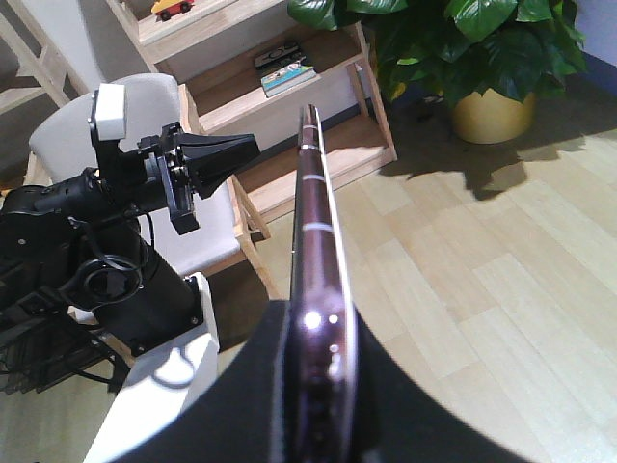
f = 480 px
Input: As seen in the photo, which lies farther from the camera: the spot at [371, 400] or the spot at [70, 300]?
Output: the spot at [70, 300]
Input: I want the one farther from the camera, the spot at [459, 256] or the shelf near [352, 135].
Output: the shelf near [352, 135]
